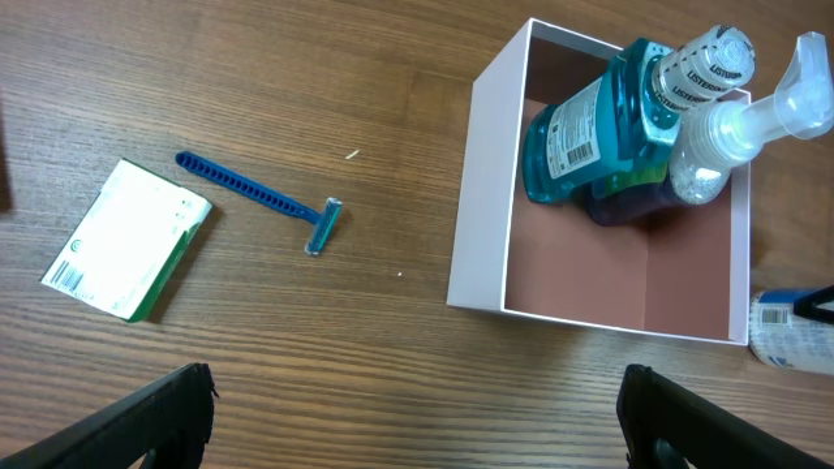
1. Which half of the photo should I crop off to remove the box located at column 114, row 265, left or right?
Left.
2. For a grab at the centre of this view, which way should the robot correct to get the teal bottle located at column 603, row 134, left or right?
Right.
